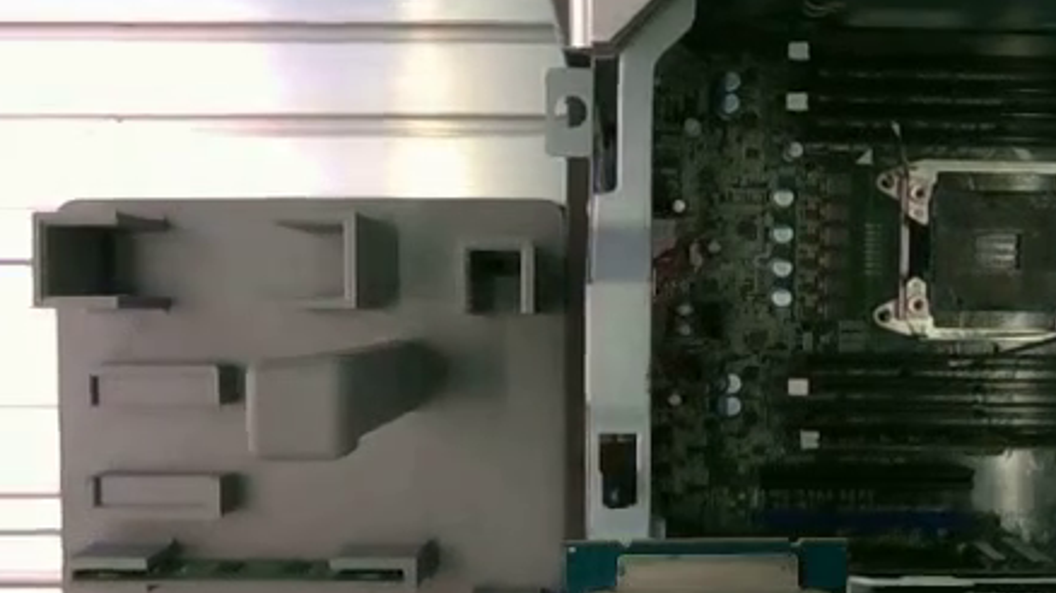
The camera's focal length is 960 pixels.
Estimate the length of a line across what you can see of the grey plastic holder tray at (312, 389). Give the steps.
True span ≈ 21.5 cm
Edges: (61, 444), (565, 444)
Span in the image = 565 - 61 = 504 px
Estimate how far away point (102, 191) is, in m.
0.408
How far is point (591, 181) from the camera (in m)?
0.262
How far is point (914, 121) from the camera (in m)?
0.395
